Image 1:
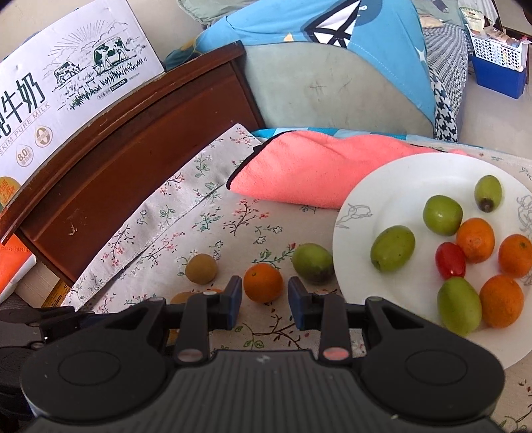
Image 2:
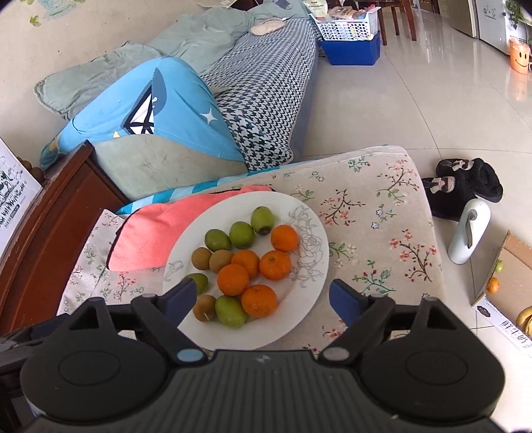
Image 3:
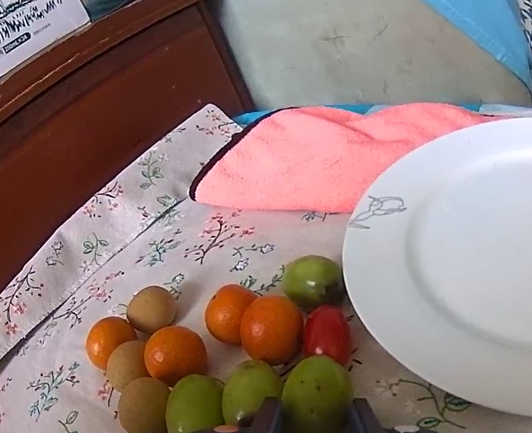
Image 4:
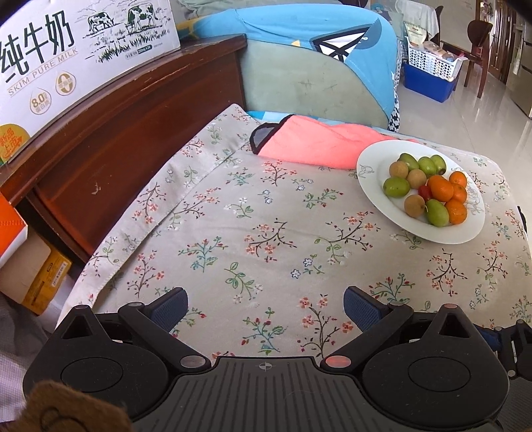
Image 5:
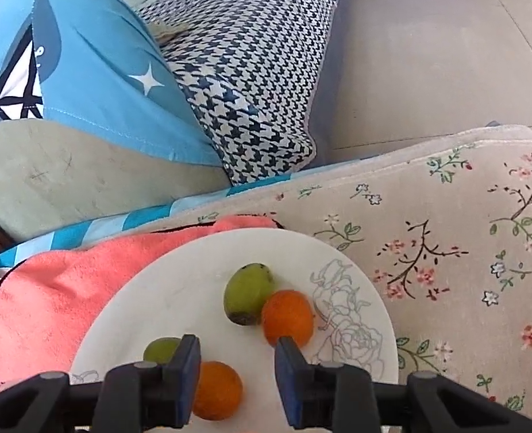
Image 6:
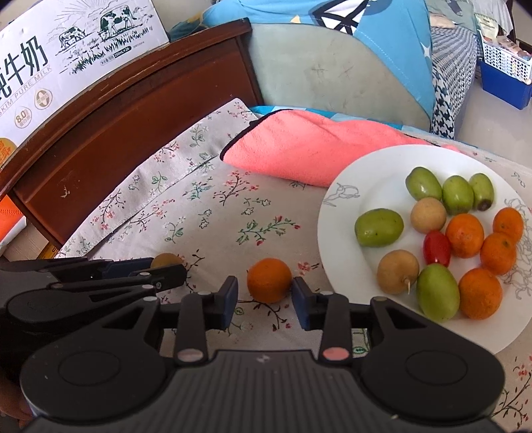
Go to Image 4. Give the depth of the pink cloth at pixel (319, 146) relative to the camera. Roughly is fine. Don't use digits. Thirty-five centimetres
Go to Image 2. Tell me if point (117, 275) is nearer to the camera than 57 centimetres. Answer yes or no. Yes
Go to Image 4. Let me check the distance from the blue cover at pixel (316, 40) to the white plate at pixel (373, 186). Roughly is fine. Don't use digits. Thirty centimetres
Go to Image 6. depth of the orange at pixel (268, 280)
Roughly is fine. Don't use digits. Fourteen centimetres
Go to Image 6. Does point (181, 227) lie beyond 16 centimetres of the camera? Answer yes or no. Yes
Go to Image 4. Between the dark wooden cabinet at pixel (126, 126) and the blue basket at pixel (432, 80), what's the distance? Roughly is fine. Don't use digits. One hundred eighty-five centimetres
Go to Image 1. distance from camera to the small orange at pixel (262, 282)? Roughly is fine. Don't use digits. Eighteen centimetres
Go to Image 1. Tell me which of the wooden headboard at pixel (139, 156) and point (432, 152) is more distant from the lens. The wooden headboard at pixel (139, 156)
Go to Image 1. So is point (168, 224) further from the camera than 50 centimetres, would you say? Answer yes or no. No
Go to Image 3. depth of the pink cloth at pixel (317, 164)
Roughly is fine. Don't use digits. Thirty-one centimetres
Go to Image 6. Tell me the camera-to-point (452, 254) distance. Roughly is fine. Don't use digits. Fourteen centimetres
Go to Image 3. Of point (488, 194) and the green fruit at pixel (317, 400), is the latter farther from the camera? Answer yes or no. No
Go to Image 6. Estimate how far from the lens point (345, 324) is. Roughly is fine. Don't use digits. Seven centimetres
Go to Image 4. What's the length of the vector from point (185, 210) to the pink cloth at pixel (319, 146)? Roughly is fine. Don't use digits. Twenty-two centimetres
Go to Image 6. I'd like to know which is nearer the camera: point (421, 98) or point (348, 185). Point (348, 185)
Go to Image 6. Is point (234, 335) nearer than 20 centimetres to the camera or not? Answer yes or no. Yes
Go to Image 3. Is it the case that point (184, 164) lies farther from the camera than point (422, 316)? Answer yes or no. Yes
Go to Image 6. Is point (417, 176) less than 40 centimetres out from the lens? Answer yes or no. Yes
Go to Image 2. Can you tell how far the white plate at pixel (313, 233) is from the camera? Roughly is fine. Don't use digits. Twenty-seven centimetres
